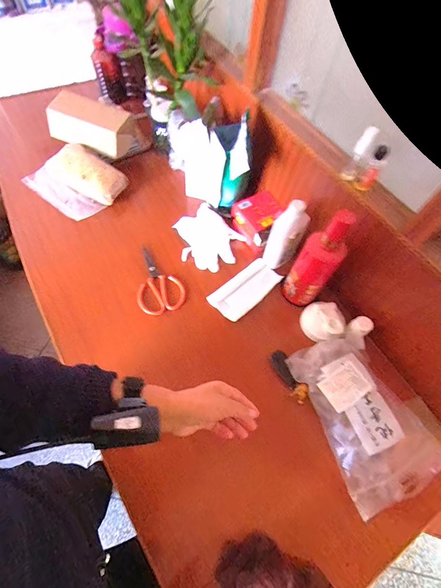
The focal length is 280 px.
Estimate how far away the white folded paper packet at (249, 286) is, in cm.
64.1
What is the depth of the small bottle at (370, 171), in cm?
47.4
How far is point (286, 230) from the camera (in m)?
0.586
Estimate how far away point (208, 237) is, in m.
0.669
